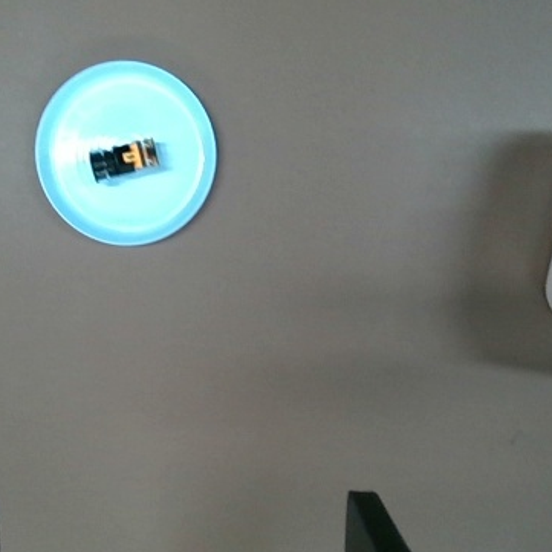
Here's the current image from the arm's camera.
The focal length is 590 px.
The blue plate seen at x=118, y=103 less wide than 300 millimetres? (Y/N)
Y.
Camera-to-blue plate seen at x=118, y=103 range?
About 610 millimetres.
